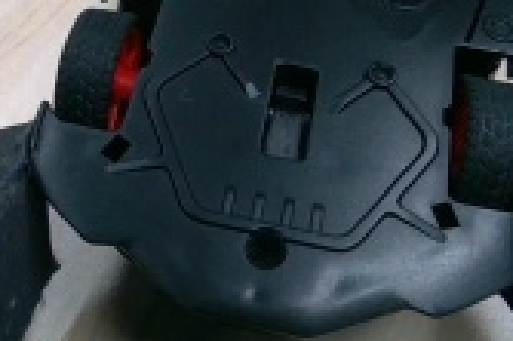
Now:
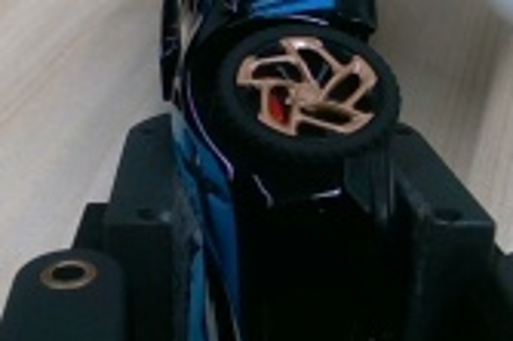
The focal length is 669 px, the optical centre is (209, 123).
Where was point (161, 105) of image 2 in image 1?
out of view
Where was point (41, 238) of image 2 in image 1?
hidden
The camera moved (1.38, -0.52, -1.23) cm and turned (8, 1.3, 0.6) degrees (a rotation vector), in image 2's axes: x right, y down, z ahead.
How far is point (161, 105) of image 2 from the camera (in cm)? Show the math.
In image 1: out of view, so can't triangulate
Estimated depth ~ 16.7 cm
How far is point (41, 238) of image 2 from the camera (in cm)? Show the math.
In image 1: hidden, so can't triangulate
Estimated depth ~ 14.4 cm
